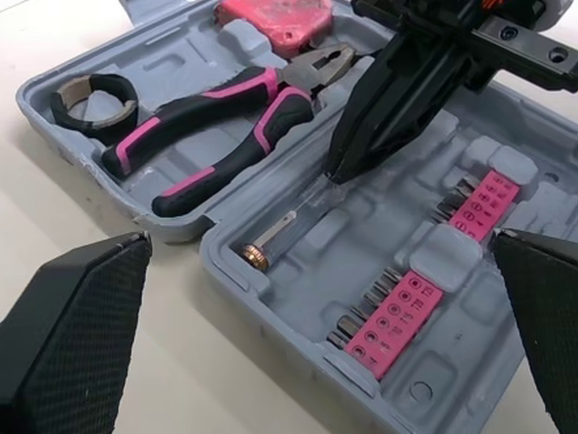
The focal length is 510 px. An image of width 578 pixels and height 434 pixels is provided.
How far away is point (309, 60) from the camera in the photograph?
0.916 feet

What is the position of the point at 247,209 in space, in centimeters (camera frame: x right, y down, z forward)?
(-1.7, -0.3, 21.2)

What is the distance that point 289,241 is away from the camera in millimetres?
210

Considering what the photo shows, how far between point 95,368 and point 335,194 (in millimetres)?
161

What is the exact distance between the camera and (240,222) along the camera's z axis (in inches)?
8.16

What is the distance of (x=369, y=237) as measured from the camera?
21.8 centimetres

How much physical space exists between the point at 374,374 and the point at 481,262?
70mm

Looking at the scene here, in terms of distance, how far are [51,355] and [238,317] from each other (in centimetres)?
14.1

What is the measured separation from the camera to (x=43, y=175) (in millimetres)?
236

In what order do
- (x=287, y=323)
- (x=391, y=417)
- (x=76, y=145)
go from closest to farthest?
1. (x=391, y=417)
2. (x=287, y=323)
3. (x=76, y=145)

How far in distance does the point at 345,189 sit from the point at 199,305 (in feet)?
0.264

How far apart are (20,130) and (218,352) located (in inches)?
6.08

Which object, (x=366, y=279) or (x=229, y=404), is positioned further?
(x=366, y=279)

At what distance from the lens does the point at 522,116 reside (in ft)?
0.882

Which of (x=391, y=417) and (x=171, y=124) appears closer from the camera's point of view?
(x=391, y=417)

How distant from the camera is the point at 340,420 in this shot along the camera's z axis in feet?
0.595

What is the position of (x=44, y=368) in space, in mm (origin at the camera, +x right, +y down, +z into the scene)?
(-29, 18, 61)

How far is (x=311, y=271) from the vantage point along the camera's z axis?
205 millimetres

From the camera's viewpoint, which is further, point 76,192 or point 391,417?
point 76,192

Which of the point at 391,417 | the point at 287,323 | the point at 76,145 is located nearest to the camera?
the point at 391,417

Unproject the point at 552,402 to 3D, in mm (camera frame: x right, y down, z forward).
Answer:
(42, 29, 83)

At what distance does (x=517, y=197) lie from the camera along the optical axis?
23.6 cm
